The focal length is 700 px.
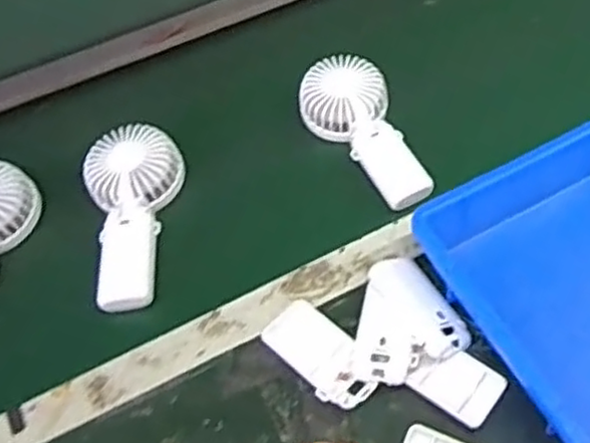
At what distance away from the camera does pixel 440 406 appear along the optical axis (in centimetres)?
50.7

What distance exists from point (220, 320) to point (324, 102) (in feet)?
0.795

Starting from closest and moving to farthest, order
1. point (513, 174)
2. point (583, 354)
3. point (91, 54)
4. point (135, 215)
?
point (583, 354) → point (513, 174) → point (135, 215) → point (91, 54)

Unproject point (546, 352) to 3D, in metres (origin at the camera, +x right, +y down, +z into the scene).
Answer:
(0.188, 0.097, 0.514)

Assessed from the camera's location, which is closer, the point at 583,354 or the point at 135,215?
the point at 583,354

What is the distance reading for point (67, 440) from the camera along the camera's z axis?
0.562 meters

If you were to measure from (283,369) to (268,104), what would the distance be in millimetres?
282

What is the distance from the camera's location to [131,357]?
23.08 inches

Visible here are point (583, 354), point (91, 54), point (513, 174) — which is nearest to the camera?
point (583, 354)

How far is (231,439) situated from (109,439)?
0.094 m

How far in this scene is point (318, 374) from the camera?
0.546 metres

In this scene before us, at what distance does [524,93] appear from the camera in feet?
2.269

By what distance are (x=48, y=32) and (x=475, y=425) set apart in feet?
3.277

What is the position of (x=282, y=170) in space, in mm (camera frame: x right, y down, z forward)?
(-11, -51, 692)

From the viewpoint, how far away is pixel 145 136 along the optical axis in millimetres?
688

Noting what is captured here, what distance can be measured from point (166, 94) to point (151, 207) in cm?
16.9

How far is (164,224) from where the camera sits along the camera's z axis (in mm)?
691

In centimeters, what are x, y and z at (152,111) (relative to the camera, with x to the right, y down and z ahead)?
(-15.4, -12.2, 77.5)

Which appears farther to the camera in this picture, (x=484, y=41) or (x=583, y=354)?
(x=484, y=41)

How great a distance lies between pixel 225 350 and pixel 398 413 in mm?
150

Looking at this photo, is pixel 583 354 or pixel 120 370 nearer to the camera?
pixel 583 354

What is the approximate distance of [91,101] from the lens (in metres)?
0.807

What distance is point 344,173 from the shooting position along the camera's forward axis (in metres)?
0.673
